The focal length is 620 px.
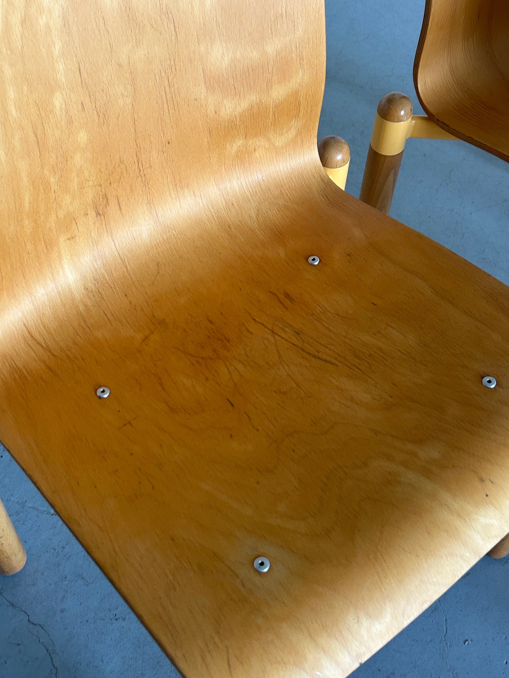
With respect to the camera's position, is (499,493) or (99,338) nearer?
(499,493)

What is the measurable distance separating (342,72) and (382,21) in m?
0.46

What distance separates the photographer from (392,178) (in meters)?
1.09

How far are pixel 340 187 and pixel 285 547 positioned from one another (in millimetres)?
567

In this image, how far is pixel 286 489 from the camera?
514mm

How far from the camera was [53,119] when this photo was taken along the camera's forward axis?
0.56 metres

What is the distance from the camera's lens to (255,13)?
0.68 meters

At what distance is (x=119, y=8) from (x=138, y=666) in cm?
83

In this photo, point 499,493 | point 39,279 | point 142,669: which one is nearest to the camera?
point 499,493

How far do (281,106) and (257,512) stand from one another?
1.61ft

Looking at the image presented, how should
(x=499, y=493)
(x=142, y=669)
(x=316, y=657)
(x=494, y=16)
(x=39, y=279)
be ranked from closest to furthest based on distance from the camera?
(x=316, y=657)
(x=499, y=493)
(x=39, y=279)
(x=142, y=669)
(x=494, y=16)

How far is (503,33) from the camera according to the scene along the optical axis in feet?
3.54

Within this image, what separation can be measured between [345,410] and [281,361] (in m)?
0.08

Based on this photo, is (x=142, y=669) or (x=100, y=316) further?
(x=142, y=669)

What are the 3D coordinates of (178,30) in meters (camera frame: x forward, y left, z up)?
(0.63, 0.08, 0.31)

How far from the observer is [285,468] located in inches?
20.8

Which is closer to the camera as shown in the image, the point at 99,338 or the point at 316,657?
the point at 316,657

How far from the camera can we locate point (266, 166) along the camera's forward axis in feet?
2.57

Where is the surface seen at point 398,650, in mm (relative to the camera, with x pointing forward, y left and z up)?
(908, -211, -454)

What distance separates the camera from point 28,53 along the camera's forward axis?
1.70 feet

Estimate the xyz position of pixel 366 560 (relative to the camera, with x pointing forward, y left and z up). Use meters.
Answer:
(0.47, -0.09, -0.17)

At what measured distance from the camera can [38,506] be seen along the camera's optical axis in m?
1.04

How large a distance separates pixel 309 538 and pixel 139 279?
338 mm
